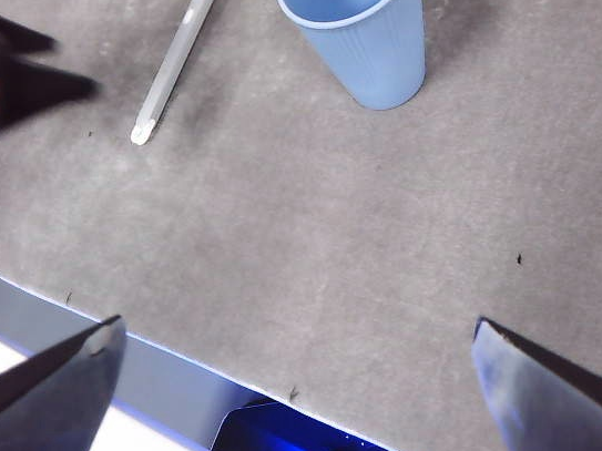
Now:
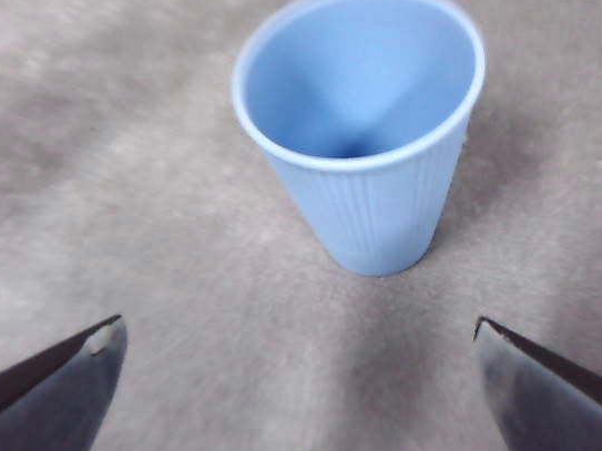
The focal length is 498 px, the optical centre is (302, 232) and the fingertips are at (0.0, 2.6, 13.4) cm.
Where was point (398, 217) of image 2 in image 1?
[386, 56]
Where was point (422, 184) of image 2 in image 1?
[395, 31]
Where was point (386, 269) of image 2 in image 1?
[393, 103]
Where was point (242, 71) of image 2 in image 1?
out of view
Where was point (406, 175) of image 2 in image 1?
[382, 25]
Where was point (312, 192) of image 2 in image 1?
[329, 47]
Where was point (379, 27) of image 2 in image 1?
out of view
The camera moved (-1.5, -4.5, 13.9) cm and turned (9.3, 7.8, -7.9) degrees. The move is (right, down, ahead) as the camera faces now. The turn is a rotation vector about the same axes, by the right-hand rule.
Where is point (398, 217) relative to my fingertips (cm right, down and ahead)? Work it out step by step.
Same point in image 1: (386, 56)
Lens distortion: small
Corrected for the turn = (386, 56) rotated by (-9.3, -7.8, 7.9) degrees = (332, 152)
Parallax in x = 332 - 398 = -66 px
Pixels from centre = 332 - 302 = 30 px
Depth = (focal length * move right - pixels from centre * move ahead) / parallax = (498 * (-1.5) - 30 * 13.9) / (-66) = (-747 - 417) / (-66) = -1164 / (-66) = 17.6 cm
Right of the camera = (x - centre x) * depth / focal length = (398 - 302) * 17.6 / 498 = 3.4 cm
Down from the camera = (y - centre y) * depth / focal length = (217 - 232) * 17.6 / 498 = -0.5 cm
From the fingertips = (right, down, depth) - fingertips = (3.4, -0.5, 17.6) - (0.0, 2.6, 13.4) = (3.4, -3.1, 4.2) cm
Between the fingers? no
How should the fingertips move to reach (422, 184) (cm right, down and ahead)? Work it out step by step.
Same point in image 1: (395, 31)
Lens distortion: small
Corrected for the turn = (395, 31) rotated by (-9.3, -7.8, 7.9) degrees = (343, 132)
Parallax in x = 343 - 422 = -79 px
Pixels from centre = 343 - 302 = 41 px
Depth = (focal length * move right - pixels from centre * move ahead) / parallax = (498 * (-1.5) - 41 * 13.9) / (-79) = (-747 - 569.9) / (-79) = -1316.9 / (-79) = 16.7 cm
Right of the camera = (x - centre x) * depth / focal length = (422 - 302) * 16.7 / 498 = 4.0 cm
Down from the camera = (y - centre y) * depth / focal length = (184 - 232) * 16.7 / 498 = -1.6 cm
From the fingertips = (right, down, depth) - fingertips = (4.0, -1.6, 16.7) - (0.0, 2.6, 13.4) = (4.0, -4.2, 3.3) cm
Between the fingers? no
